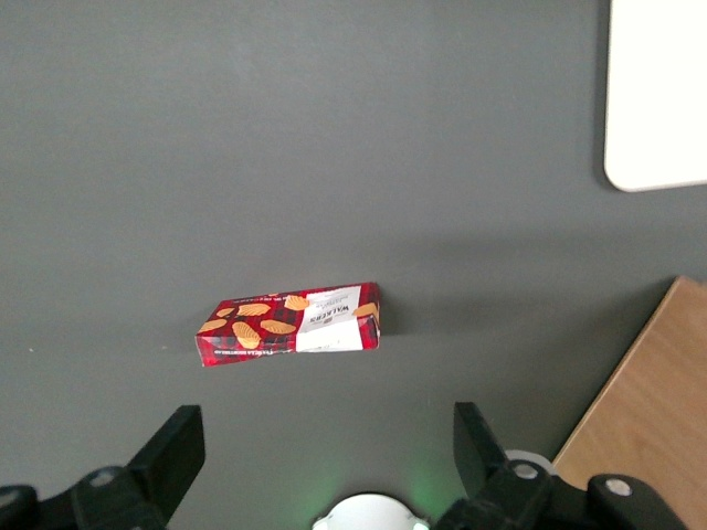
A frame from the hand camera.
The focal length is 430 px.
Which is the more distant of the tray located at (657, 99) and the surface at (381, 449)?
the surface at (381, 449)
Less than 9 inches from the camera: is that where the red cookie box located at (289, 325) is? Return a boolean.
false
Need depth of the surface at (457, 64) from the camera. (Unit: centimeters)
47.9 centimeters
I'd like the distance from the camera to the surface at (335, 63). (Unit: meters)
0.485 meters
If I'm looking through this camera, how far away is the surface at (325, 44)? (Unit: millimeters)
479 millimeters
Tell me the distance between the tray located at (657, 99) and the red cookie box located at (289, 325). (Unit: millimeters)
491 millimeters
